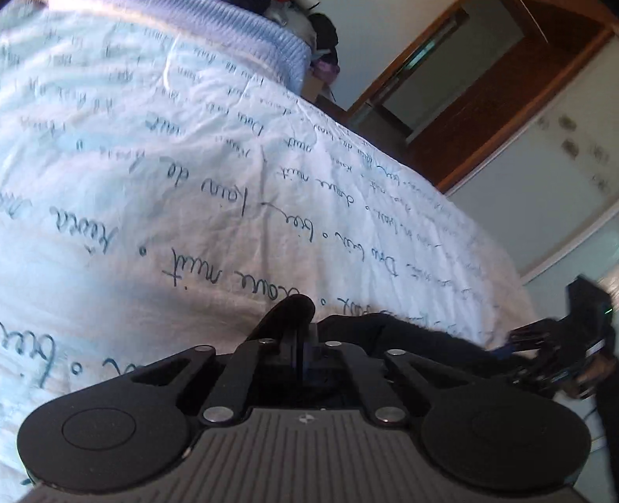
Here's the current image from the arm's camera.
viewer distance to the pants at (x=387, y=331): 20.6 cm
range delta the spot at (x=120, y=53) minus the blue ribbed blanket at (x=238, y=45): -32.6 cm
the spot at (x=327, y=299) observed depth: 21.0 cm
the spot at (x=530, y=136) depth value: 116.0 cm
